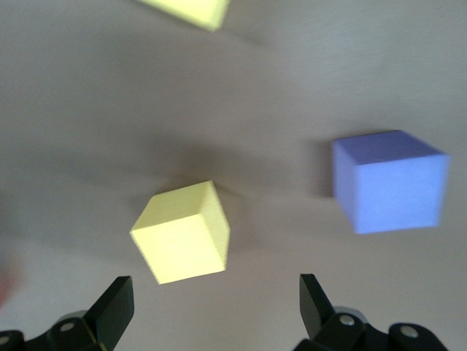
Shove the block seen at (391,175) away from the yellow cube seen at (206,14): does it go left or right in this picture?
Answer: right
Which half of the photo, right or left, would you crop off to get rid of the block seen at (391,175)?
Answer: right
